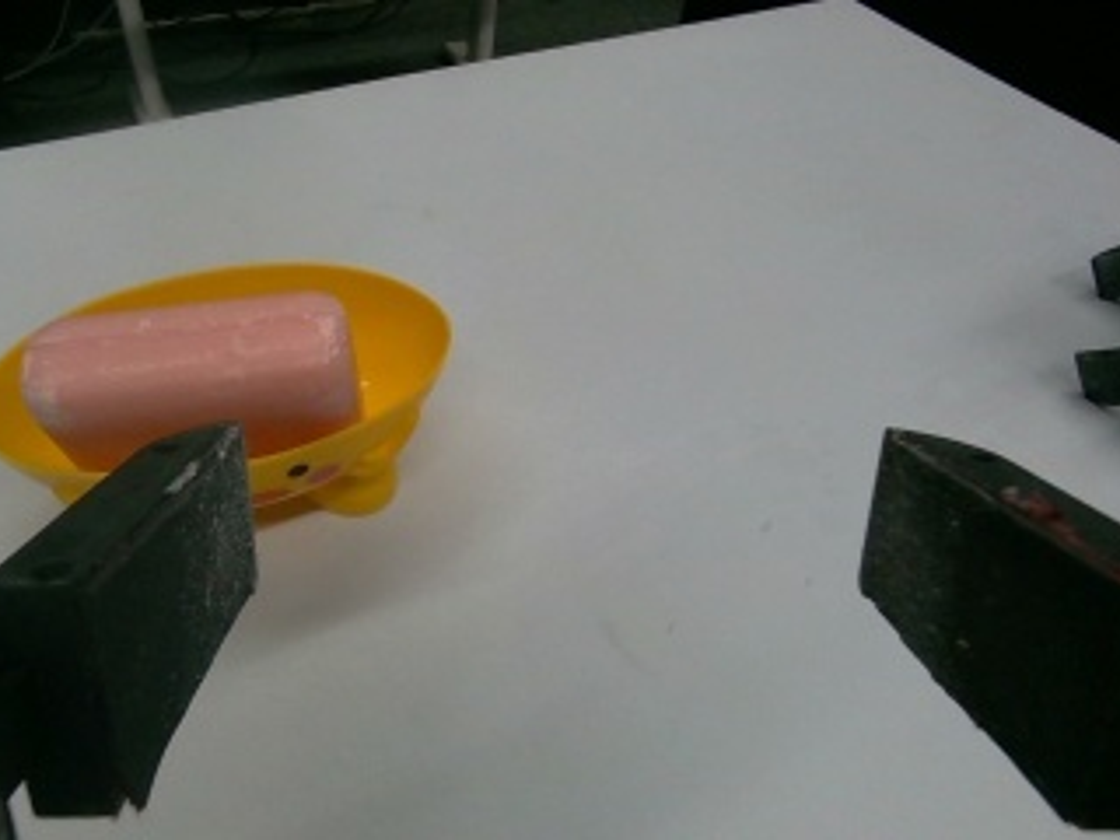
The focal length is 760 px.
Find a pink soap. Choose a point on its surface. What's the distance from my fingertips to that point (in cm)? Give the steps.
Where the fingertips would meet: at (548, 471), depth ≈ 11.4 cm
Pink soap: at (141, 376), depth ≈ 17.8 cm
Forward = object depth - fingertip depth = 17.8 - 11.4 = 6.4 cm
Right of the fingertips ≈ -9.0 cm
Down from the fingertips ≈ -1.8 cm
Straight-line distance = sqrt(forward^2 + right^2 + down^2) = sqrt(6.4^2 + (-9.0)^2 + (-1.8)^2) = 11.2 cm
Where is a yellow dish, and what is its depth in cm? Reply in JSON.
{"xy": [337, 470], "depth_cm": 20.9}
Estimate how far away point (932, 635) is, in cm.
8.5
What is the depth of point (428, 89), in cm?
42.8
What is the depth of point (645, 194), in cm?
37.9
